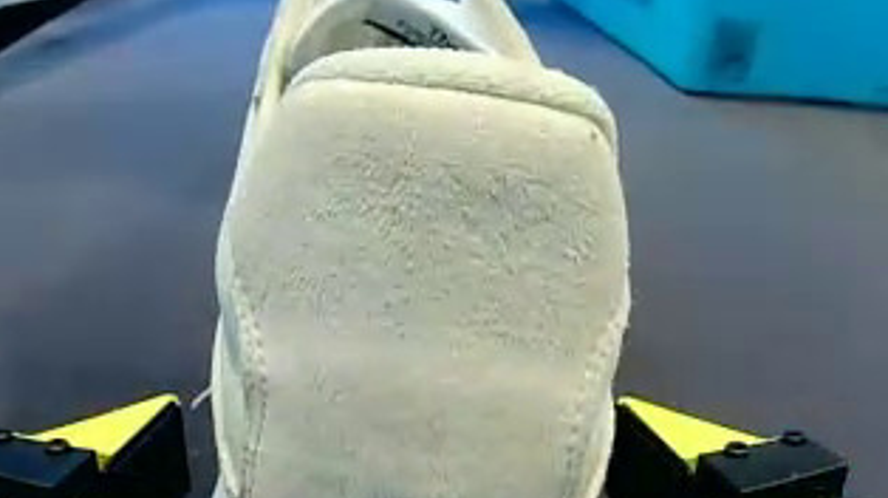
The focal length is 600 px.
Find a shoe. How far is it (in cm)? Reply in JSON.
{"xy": [425, 230], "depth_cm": 5.6}
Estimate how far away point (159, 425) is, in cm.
10.3
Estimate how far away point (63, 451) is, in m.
0.08
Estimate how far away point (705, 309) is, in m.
0.21
